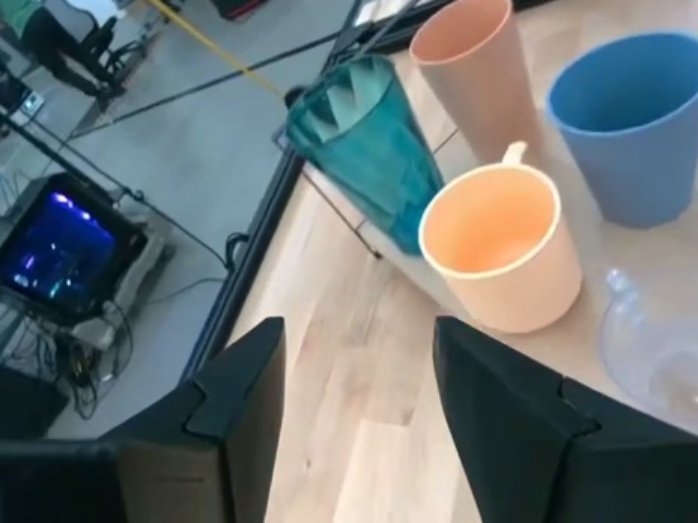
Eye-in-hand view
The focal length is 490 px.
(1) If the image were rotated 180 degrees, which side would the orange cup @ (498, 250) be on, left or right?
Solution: left
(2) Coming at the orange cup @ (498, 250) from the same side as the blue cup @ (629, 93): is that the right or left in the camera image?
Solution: right
